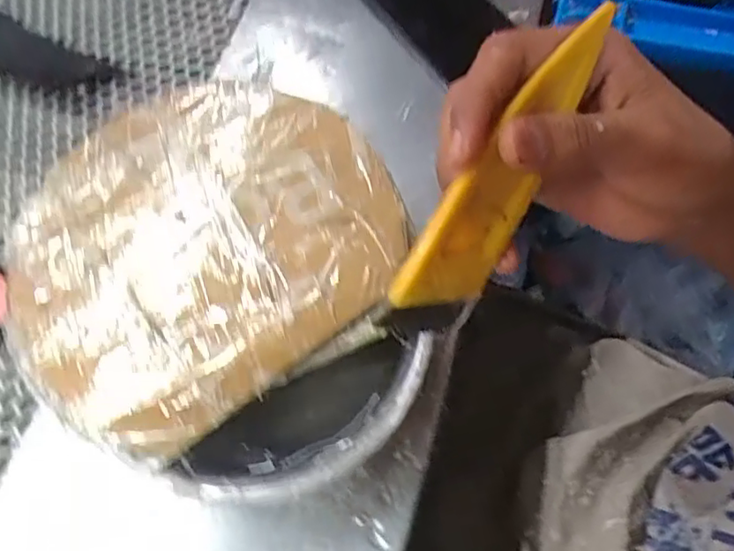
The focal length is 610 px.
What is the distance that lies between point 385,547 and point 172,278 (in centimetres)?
19.2

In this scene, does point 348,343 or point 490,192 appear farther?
point 348,343

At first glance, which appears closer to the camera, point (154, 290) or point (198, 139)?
point (154, 290)

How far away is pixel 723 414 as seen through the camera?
0.408m

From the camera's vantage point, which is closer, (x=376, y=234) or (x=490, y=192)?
(x=490, y=192)

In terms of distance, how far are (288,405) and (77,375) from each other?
0.117 meters

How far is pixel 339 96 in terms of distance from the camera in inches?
20.61

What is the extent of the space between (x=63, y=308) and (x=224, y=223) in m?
0.100

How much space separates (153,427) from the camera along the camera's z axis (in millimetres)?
309

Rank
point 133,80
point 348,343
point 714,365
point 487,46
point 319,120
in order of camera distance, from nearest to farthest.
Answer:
point 487,46 → point 348,343 → point 319,120 → point 133,80 → point 714,365

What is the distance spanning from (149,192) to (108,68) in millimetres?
226

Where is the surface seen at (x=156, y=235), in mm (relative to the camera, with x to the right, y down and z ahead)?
(-122, -23, 355)

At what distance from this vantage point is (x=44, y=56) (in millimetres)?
534

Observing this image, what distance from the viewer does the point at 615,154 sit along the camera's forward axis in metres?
0.217

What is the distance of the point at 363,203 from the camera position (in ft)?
1.136

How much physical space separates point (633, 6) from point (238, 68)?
324 millimetres

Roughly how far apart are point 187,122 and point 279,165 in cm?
6.9

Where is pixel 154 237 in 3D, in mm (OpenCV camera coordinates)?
(-123, -22, 354)

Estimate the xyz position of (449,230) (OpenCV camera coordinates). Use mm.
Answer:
(30, -16, 221)

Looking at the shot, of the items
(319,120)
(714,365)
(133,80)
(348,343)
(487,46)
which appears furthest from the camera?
(714,365)

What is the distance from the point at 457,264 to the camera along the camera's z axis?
22.8 centimetres

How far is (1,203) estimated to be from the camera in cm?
48.4

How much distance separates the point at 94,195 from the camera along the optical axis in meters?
0.364
